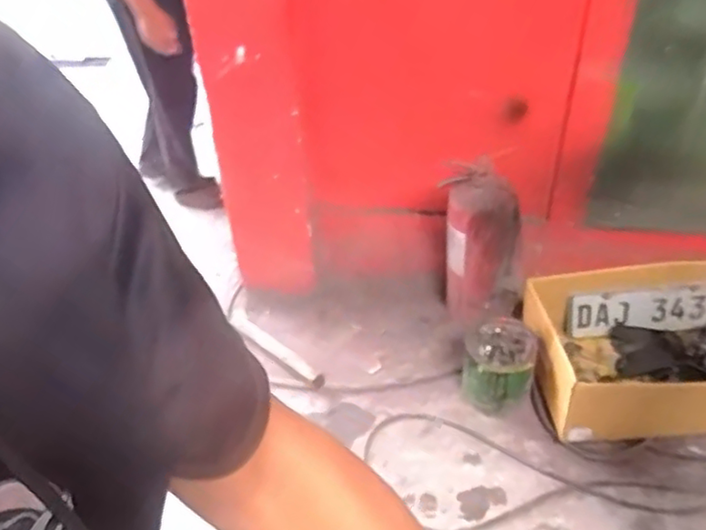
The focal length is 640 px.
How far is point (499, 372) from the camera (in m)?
1.424
